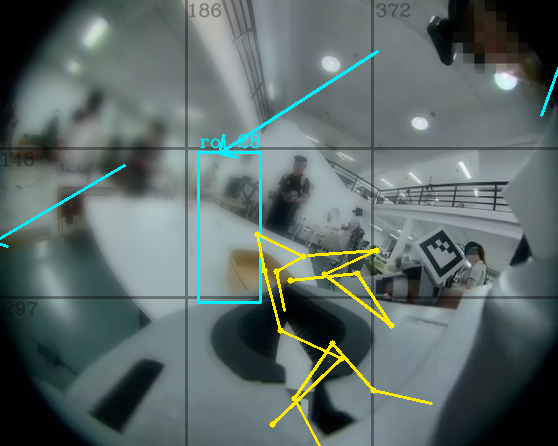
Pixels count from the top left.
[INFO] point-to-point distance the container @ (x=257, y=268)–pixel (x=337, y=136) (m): 7.62
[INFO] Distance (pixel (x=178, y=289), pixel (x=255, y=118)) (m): 4.09
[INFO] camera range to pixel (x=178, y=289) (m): 0.16
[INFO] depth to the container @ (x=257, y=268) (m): 0.32
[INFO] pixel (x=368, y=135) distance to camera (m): 4.86
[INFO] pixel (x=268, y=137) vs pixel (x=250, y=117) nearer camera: pixel (x=250, y=117)
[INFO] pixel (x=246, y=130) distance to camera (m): 3.09
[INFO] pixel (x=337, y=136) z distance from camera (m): 5.71
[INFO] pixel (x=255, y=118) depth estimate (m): 2.99
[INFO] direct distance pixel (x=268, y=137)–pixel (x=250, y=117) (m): 1.35
